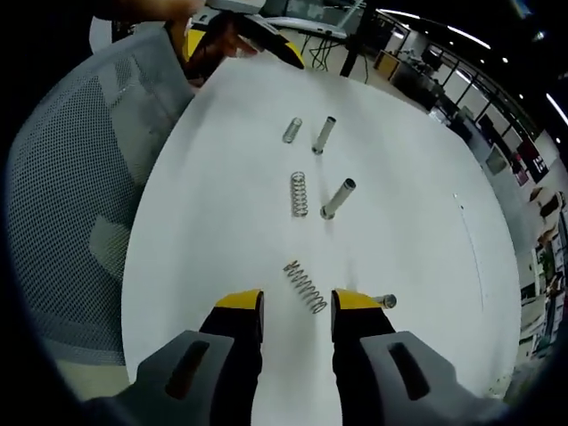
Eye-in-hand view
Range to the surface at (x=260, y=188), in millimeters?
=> It's roughly 207 mm from the lens.
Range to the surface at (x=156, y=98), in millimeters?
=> It's roughly 203 mm from the lens.
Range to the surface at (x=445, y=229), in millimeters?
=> It's roughly 244 mm from the lens.
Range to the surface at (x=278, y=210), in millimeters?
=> It's roughly 198 mm from the lens.
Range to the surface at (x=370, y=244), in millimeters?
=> It's roughly 199 mm from the lens.
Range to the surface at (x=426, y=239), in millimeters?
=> It's roughly 222 mm from the lens.
